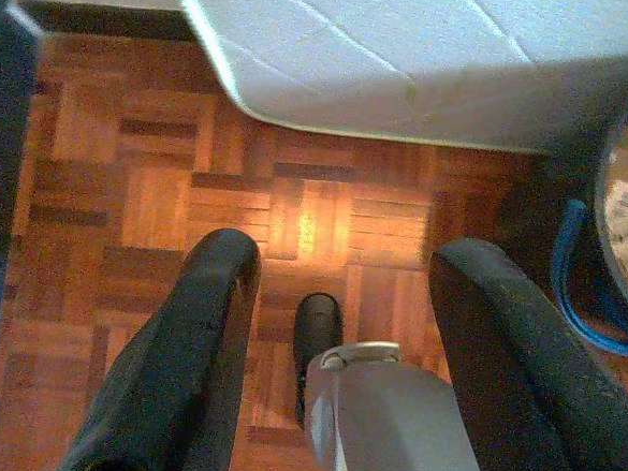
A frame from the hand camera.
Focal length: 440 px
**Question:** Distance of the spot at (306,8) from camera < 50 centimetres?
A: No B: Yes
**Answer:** B

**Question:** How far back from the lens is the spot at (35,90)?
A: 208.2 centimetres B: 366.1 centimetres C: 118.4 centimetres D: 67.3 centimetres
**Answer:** D

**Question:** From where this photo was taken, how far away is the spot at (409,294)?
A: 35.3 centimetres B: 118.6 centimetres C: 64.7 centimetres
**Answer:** C

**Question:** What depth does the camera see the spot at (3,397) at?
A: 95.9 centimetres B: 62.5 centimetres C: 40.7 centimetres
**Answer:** B

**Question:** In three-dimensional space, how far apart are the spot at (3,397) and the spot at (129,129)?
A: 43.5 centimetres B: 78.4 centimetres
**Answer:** A

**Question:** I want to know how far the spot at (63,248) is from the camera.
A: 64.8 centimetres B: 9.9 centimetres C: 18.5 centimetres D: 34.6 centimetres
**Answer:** A

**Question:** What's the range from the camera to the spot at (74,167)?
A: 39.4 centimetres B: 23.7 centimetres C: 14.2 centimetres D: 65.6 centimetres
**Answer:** D

